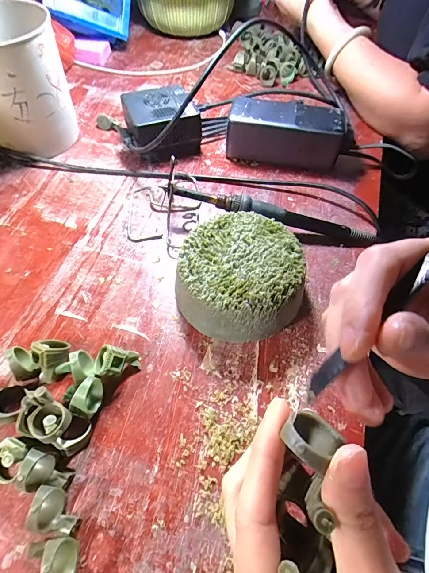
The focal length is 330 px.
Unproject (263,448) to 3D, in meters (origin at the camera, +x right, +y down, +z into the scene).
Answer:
(0.019, 0.063, 0.127)

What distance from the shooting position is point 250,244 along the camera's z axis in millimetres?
264

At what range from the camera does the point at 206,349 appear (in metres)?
0.26

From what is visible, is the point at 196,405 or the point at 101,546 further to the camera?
the point at 196,405

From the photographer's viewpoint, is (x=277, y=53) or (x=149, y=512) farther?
(x=277, y=53)

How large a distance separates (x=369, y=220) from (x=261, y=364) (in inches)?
8.02

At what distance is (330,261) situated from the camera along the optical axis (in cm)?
31.5

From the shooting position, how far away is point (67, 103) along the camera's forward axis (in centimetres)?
37.5

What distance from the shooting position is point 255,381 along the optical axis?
0.25m

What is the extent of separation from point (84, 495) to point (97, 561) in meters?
0.04

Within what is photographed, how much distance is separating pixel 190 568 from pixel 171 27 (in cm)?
71.2

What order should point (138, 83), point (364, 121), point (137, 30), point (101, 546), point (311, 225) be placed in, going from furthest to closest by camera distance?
1. point (137, 30)
2. point (138, 83)
3. point (364, 121)
4. point (311, 225)
5. point (101, 546)

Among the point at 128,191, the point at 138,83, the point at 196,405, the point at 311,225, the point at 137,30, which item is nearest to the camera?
the point at 196,405

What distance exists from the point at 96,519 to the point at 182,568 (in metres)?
0.06

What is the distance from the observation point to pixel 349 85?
1.407 feet

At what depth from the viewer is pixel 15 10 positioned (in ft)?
1.14

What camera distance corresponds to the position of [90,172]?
0.38 meters

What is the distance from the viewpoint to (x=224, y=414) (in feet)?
0.77

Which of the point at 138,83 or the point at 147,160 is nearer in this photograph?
the point at 147,160

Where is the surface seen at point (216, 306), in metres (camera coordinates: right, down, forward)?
(0.002, 0.015, 0.239)

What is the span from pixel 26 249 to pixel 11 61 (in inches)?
6.79

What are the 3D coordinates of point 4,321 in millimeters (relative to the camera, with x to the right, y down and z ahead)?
(-174, 29, 271)

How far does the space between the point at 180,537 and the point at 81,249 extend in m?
0.25
